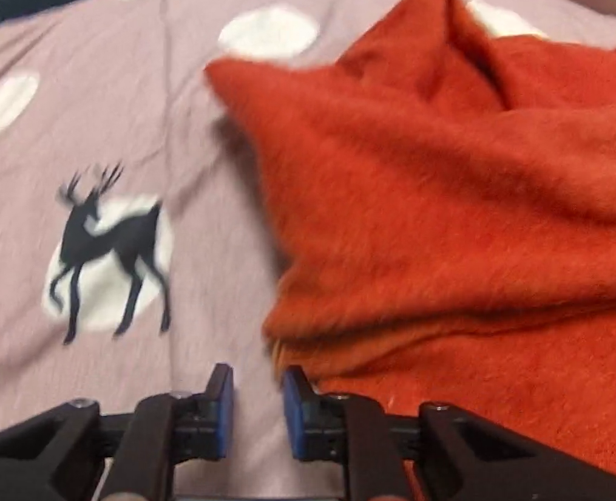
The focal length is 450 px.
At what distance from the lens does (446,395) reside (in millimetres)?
154

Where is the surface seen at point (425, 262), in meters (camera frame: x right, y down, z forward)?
(0.042, 0.004, 0.158)

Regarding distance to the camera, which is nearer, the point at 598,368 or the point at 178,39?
the point at 598,368

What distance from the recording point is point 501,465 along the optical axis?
68 mm

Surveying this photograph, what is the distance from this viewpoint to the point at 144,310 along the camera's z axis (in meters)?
0.182

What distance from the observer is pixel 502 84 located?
0.233 m

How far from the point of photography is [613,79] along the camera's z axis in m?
0.258

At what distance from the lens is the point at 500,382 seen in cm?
15.4

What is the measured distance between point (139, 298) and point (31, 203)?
91 millimetres

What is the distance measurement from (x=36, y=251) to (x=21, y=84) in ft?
0.516

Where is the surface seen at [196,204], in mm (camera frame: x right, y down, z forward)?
(-53, -22, 210)

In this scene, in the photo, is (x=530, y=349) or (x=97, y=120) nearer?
(x=530, y=349)

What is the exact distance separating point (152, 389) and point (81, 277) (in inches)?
2.54

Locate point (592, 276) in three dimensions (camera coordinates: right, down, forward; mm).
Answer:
(113, 9, 152)

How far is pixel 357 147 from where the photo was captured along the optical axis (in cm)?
17.6

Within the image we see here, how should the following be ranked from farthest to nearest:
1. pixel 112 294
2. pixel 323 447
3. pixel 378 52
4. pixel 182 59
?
1. pixel 182 59
2. pixel 378 52
3. pixel 112 294
4. pixel 323 447

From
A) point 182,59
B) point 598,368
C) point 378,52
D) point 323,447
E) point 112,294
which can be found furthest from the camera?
point 182,59

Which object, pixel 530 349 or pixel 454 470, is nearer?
pixel 454 470

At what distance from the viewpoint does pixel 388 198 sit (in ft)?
0.550

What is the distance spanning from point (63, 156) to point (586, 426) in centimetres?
28.8

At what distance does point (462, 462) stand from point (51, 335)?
0.173 m

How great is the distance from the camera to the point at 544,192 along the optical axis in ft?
0.535

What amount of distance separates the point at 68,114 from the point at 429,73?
0.701ft
